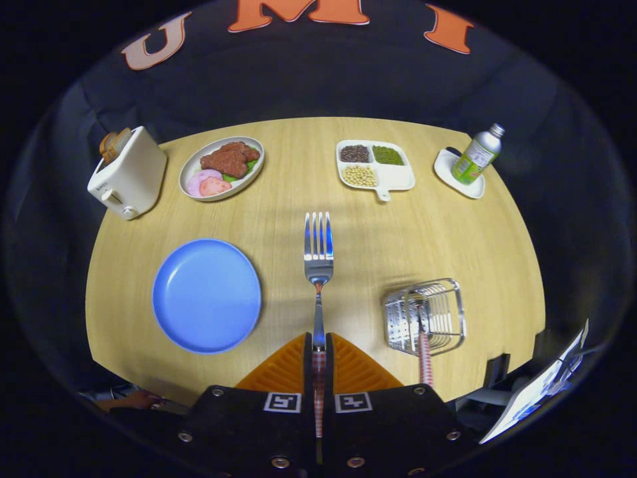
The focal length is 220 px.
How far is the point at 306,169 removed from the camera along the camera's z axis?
42.6 cm

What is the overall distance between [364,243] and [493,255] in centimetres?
27.0

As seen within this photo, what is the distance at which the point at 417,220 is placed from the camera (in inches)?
14.27

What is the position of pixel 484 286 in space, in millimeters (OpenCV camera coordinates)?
(298, 94, 298)

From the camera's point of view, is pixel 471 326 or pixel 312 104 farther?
pixel 312 104

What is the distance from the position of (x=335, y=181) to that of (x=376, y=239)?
0.155m

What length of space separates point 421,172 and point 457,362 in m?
0.432

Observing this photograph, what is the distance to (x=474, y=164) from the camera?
338mm

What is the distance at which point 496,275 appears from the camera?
0.305m

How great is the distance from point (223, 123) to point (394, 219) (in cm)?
66.7

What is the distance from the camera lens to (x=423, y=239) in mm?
344

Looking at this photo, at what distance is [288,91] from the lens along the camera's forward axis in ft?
1.621

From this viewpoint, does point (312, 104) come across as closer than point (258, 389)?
No

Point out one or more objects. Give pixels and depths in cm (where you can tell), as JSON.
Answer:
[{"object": "wire cutlery holder", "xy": [426, 316]}, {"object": "checked red-and-white handle", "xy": [424, 355], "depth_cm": 17.7}, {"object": "blue plate", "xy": [206, 295], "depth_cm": 30.3}, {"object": "metal fork", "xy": [318, 255]}, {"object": "white toaster", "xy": [128, 174]}, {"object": "round wooden table", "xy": [379, 245], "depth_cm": 34.2}]

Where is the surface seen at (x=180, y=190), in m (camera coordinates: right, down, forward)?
(-0.316, -0.130, 0.415)

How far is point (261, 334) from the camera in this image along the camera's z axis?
282 mm

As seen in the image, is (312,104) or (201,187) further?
(312,104)

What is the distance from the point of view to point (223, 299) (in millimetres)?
299
